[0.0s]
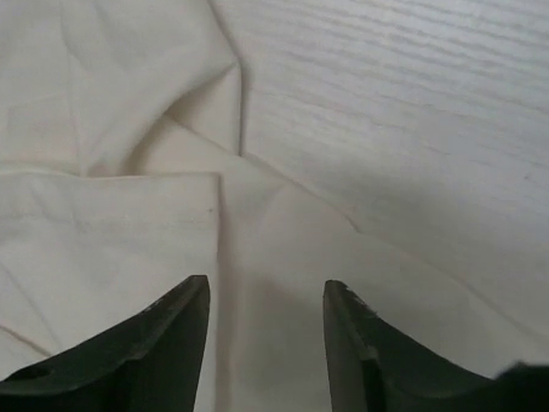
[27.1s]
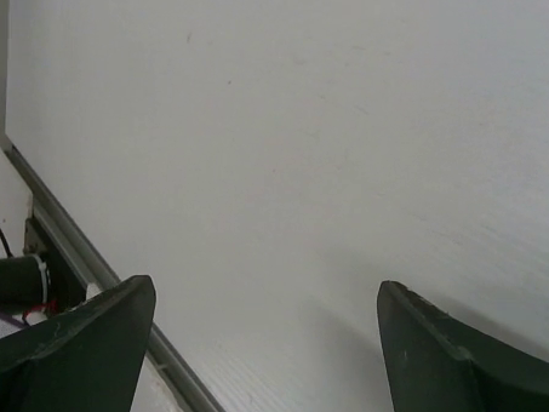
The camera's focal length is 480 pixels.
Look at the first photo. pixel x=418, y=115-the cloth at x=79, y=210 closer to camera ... Pixel x=418, y=115.
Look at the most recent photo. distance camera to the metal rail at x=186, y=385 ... 32.7 centimeters.
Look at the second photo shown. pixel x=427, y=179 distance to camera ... 17.8 centimeters.
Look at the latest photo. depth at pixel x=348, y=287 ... 21.0 centimeters.
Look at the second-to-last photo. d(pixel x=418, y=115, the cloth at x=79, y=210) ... 15.3 centimeters.
